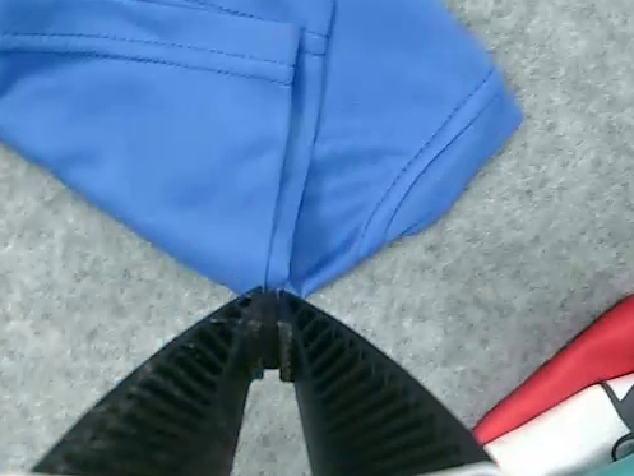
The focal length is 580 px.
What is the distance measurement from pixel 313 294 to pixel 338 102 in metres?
0.08

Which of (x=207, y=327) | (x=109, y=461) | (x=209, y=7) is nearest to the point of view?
(x=109, y=461)

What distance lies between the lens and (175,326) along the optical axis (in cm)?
23.1

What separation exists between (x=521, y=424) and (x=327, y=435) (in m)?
0.18

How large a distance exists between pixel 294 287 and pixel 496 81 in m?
0.10

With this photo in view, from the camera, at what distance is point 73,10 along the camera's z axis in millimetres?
175

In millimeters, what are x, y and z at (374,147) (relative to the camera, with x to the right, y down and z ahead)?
(19, -31, 195)

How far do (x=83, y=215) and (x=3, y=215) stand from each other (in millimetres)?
28

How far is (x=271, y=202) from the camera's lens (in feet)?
0.62

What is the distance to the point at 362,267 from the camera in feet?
0.76

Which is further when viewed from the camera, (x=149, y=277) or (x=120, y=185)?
(x=149, y=277)

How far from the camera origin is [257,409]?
246 mm

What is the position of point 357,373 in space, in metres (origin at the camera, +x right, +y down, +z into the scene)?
(0.008, 0.025, 0.108)

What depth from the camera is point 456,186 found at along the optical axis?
0.20 m

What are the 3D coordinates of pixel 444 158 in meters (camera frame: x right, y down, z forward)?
(0.042, -0.026, 0.193)

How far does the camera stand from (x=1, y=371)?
231 mm

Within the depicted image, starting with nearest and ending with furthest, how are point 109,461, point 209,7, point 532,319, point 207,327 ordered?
point 109,461, point 207,327, point 209,7, point 532,319

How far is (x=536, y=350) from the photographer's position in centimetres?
24.9

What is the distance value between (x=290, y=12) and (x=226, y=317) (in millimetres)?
110

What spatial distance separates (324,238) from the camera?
0.664 ft

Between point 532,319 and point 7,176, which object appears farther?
point 532,319

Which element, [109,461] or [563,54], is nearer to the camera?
[109,461]
